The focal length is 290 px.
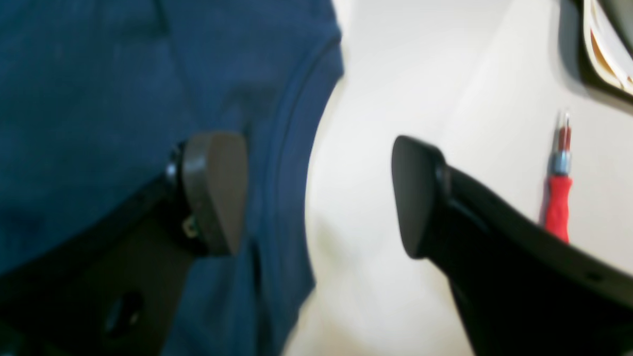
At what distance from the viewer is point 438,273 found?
0.232 metres

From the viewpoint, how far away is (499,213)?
66 mm

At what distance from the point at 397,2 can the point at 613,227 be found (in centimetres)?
32.7

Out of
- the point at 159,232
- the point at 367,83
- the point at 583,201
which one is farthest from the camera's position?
the point at 583,201

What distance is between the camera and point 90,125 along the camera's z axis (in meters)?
0.157

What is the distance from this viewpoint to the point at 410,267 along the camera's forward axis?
8.74 inches

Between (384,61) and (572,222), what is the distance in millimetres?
249

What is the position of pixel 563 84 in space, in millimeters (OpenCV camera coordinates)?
(233, -88, 271)

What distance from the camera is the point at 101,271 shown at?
0.057 meters

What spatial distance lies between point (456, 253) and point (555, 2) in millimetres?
317

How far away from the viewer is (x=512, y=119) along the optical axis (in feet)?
0.823

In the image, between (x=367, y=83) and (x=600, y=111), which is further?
(x=600, y=111)

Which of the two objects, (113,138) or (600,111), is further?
(600,111)

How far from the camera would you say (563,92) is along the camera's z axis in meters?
0.271

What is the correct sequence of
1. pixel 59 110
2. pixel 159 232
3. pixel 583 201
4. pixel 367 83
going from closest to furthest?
pixel 159 232 < pixel 59 110 < pixel 367 83 < pixel 583 201

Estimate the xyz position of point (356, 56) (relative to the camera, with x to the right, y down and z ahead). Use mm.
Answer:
(27, -83, 199)

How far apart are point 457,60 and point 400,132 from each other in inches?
3.08

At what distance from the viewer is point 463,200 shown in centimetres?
7.2

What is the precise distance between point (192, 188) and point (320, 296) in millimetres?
150

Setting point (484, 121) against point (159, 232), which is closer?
point (159, 232)

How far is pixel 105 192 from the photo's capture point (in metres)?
0.161

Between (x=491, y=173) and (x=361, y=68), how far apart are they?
5.67 inches

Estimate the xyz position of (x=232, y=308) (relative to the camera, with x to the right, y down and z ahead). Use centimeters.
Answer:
(-5.2, 8.1, 18.1)
